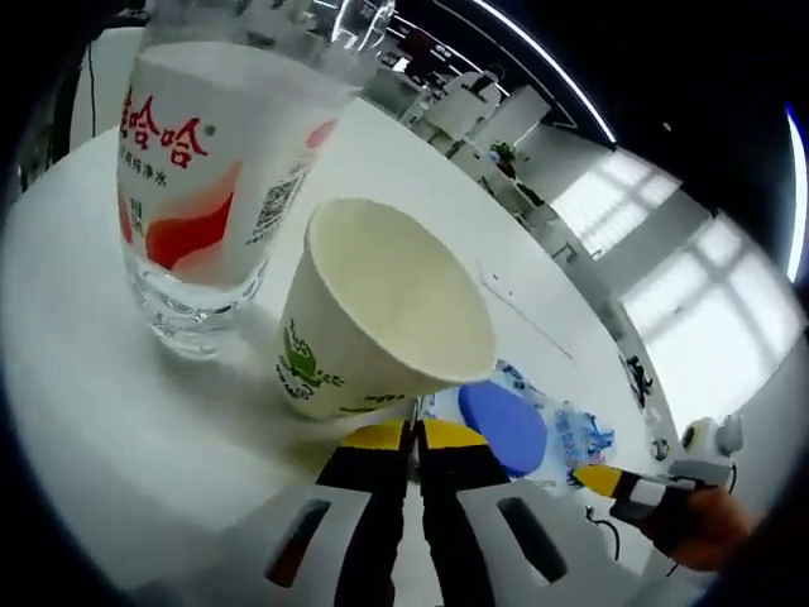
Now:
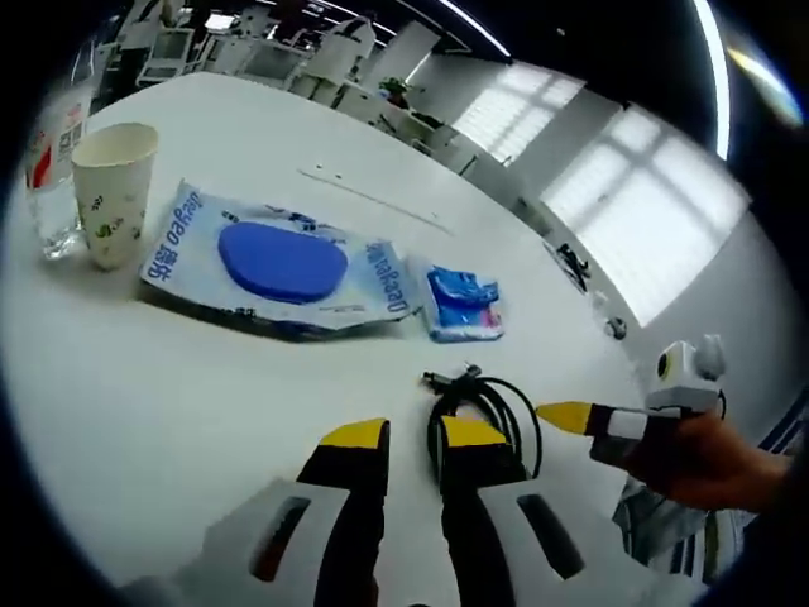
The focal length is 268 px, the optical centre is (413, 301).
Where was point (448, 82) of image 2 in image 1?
[552, 157]
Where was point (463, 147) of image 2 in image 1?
[558, 230]
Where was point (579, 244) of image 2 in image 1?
[646, 356]
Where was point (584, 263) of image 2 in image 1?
[649, 380]
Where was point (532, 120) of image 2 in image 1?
[626, 215]
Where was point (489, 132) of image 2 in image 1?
[585, 219]
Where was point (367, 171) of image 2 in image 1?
[522, 285]
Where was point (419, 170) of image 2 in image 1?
[547, 276]
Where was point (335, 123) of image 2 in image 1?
[482, 204]
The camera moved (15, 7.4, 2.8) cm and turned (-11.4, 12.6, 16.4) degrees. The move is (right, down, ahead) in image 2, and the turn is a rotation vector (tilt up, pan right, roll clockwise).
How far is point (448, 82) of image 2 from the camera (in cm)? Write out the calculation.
Same point in image 1: (552, 157)
Lens distortion: too large to triangulate
Depth by eye ≈ 405.2 cm
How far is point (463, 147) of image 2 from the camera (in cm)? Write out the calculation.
Same point in image 1: (558, 230)
Lens distortion: too large to triangulate
Depth by eye ≈ 288.4 cm
